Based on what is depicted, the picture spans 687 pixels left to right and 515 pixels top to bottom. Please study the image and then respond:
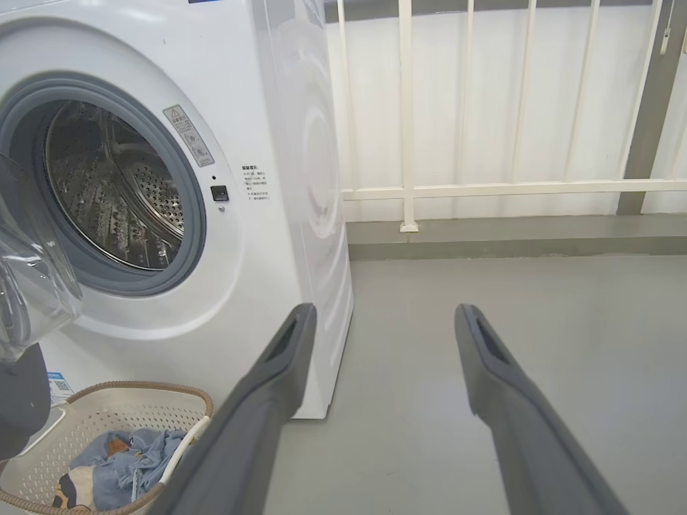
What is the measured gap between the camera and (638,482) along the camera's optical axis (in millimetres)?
499

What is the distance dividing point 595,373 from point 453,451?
0.369 metres

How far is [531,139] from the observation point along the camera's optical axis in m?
1.200

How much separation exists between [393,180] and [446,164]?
0.669ft

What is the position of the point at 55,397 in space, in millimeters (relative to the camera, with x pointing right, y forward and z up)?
(-580, 747, -282)

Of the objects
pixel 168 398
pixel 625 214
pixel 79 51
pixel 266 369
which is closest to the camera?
pixel 266 369

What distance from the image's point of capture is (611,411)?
0.618 meters

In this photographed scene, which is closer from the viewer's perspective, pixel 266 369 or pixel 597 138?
pixel 266 369

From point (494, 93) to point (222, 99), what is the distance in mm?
1044

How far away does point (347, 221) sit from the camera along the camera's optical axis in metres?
1.497

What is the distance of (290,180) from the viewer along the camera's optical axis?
20.30 inches

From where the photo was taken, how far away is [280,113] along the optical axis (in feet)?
1.565

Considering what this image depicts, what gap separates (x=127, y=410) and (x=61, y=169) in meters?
0.449

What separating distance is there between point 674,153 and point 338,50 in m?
1.193

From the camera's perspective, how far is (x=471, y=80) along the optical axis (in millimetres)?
1158

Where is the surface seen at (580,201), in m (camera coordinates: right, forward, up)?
(0.943, 1.348, 0.225)

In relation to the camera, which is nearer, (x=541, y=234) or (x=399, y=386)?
(x=399, y=386)

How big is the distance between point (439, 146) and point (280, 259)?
0.956 metres

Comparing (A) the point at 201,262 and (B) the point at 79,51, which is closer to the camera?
(B) the point at 79,51

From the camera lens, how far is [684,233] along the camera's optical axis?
1106 mm

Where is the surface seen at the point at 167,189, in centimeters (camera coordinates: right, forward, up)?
(-39.6, 83.4, 15.4)

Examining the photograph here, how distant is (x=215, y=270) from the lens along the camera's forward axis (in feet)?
1.867

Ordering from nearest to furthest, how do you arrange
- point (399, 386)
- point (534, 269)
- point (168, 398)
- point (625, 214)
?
point (168, 398) → point (399, 386) → point (534, 269) → point (625, 214)
